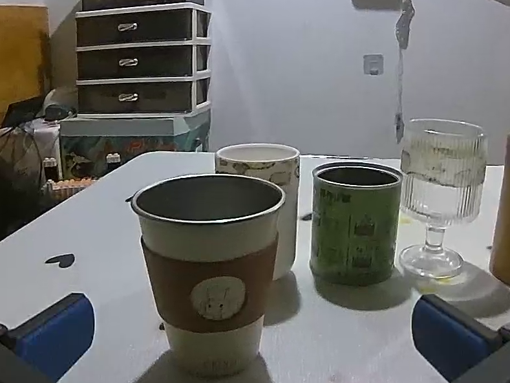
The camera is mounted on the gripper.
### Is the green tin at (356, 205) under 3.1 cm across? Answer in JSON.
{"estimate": false}

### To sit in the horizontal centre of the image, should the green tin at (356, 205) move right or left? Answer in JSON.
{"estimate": "left"}

